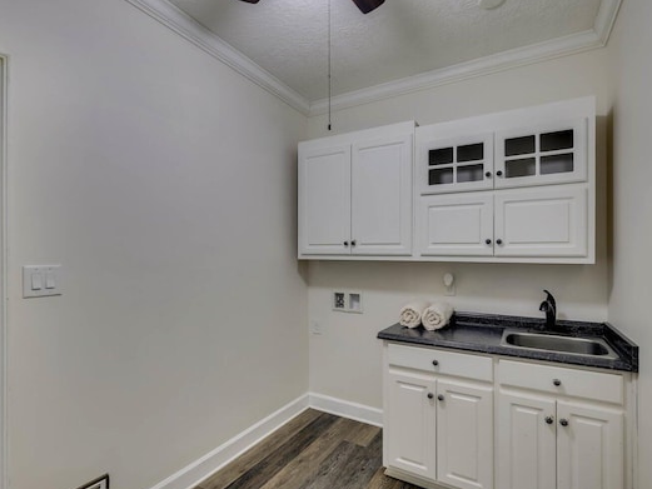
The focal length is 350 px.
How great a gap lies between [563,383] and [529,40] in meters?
2.00

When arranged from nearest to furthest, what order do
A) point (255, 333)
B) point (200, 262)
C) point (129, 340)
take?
point (129, 340), point (200, 262), point (255, 333)

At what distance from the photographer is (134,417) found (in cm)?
174

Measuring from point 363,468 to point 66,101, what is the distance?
8.07 ft

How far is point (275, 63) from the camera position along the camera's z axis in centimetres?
247

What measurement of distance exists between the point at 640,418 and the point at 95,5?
116 inches

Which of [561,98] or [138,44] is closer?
[138,44]

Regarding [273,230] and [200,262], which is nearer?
[200,262]

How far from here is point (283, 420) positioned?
8.93 feet

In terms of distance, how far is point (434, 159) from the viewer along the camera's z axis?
7.40ft

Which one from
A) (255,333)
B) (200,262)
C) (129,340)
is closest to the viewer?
(129,340)

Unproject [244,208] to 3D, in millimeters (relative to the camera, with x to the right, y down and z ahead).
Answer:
(-547, -245, 2417)

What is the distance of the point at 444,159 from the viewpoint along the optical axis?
87.5 inches

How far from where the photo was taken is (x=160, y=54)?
1907mm

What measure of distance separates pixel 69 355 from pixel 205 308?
2.35 feet

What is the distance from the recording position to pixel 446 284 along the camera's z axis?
7.99 feet

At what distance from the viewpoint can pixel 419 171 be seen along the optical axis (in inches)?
89.4

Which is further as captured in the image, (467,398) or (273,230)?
(273,230)

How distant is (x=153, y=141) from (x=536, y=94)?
231 cm

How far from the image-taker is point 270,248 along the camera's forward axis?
2645mm

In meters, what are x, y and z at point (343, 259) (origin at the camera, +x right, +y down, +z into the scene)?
(0.14, 0.12, 2.65)

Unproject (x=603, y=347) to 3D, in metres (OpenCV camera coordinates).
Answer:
(1.46, 0.54, 1.77)

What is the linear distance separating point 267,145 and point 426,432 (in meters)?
2.16
